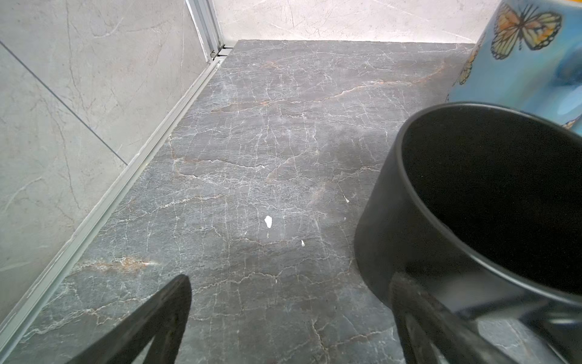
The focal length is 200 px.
Input: Estimate the straight-line distance from the gripper tips to the black mug at (482, 164). Roughly is fine. Don't use digits.
Output: one hundred twenty-five millimetres
Input: Estimate the straight-line distance from the gripper tips to the blue butterfly mug at (522, 67). Roughly is fine. Don't use digits.
Output: one hundred ninety-five millimetres
